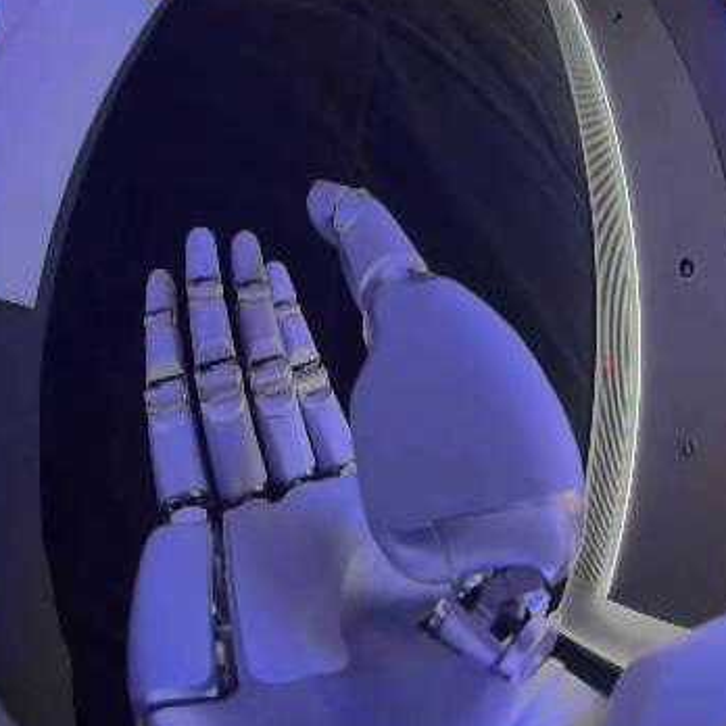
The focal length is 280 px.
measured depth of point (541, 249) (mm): 993
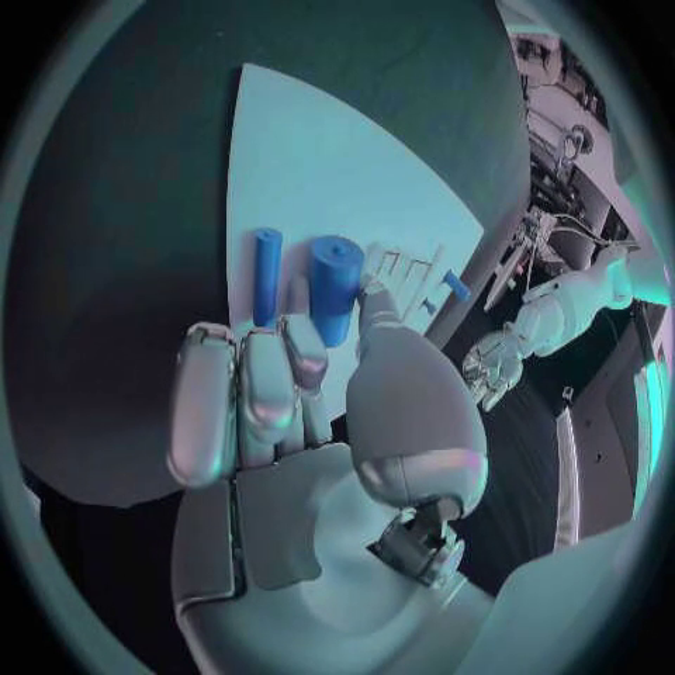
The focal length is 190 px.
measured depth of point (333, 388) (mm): 279
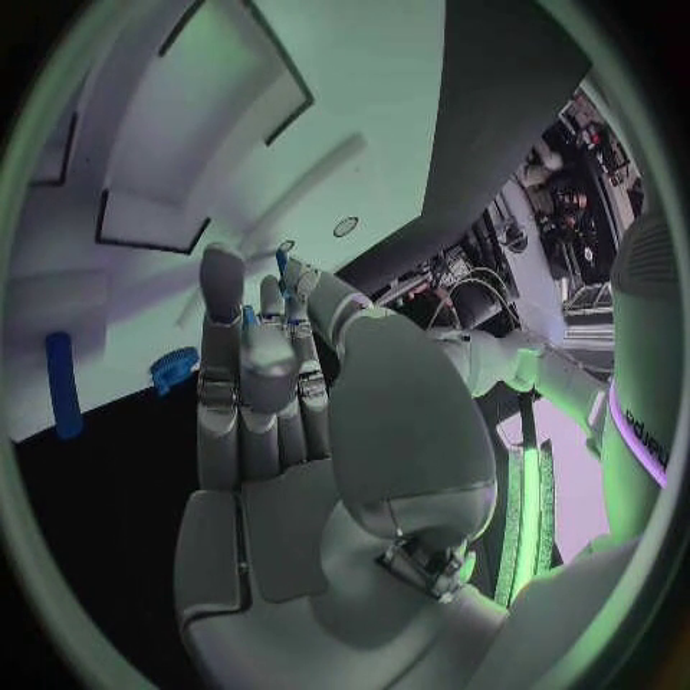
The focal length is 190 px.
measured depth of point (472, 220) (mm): 384
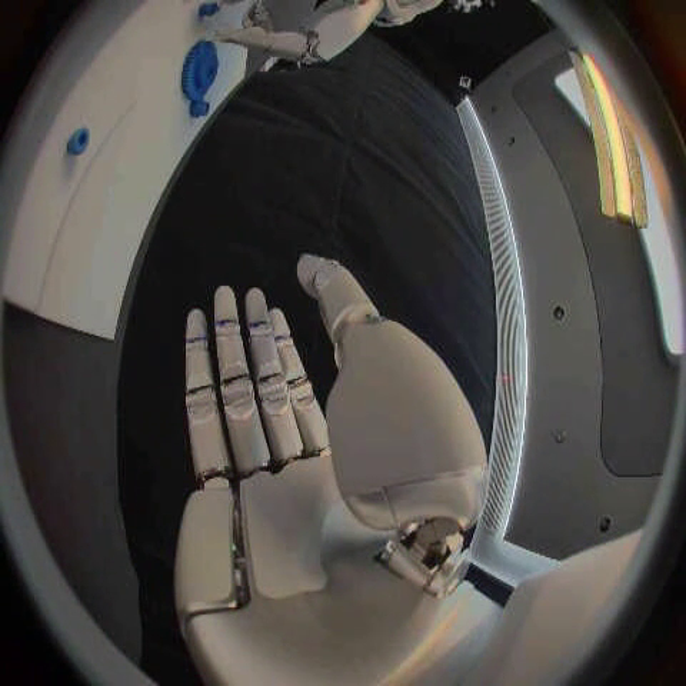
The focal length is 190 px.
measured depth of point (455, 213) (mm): 1134
